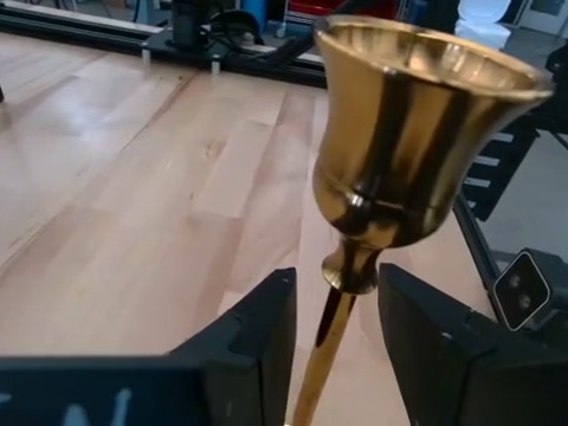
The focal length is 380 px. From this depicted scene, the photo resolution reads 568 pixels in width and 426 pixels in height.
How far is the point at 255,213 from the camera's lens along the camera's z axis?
1.089ft

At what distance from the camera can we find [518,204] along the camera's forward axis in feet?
6.702

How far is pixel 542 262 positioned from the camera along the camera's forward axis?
0.241 m

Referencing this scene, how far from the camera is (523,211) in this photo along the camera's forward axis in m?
1.993

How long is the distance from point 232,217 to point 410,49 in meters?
0.269

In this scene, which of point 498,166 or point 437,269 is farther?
point 498,166

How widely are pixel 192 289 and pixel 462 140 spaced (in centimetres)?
23.3

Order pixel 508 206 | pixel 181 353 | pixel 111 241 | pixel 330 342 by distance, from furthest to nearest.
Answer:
pixel 508 206 → pixel 111 241 → pixel 330 342 → pixel 181 353

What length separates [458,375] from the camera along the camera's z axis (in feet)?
0.199

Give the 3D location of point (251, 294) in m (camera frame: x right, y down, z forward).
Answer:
(-0.007, 0.018, 0.085)

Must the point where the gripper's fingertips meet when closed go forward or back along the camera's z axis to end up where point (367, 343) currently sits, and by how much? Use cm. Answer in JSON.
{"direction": "forward", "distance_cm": 13.2}

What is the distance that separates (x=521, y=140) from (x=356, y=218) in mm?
668

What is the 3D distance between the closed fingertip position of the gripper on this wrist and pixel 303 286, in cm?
16.7

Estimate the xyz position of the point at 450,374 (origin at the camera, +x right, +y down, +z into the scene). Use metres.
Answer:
(0.028, 0.028, 0.063)

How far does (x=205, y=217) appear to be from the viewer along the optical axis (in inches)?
12.57

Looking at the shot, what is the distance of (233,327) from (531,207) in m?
2.394

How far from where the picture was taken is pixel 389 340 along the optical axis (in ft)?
0.306

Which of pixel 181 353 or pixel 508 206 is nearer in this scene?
pixel 181 353

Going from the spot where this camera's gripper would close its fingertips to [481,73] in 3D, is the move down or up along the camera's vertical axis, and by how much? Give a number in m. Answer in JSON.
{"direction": "up", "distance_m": 0.042}

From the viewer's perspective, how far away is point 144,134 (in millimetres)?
416

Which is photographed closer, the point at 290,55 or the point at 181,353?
the point at 181,353

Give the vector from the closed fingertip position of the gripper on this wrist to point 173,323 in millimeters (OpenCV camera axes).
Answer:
(-83, 47, 128)

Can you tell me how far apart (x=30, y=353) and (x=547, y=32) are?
595.5 centimetres

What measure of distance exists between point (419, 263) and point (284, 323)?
0.253m

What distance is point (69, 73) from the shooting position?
1.702 feet

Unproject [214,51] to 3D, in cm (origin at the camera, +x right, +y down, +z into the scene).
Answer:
(-10.5, -24.7, 59.2)

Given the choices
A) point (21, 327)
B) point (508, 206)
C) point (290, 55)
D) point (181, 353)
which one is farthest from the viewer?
point (508, 206)
